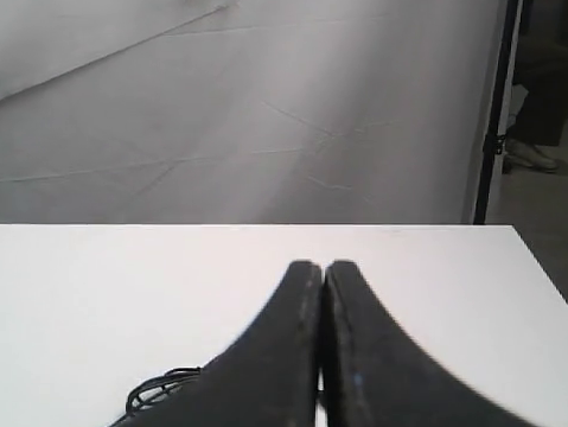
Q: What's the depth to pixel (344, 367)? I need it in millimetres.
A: 78 millimetres
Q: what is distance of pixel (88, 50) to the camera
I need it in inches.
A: 42.0 inches
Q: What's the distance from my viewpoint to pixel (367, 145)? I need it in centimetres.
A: 119.0 centimetres
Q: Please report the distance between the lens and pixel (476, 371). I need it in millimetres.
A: 500 millimetres
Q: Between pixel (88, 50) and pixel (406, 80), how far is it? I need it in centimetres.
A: 60.5 centimetres
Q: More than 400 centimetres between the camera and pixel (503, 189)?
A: No
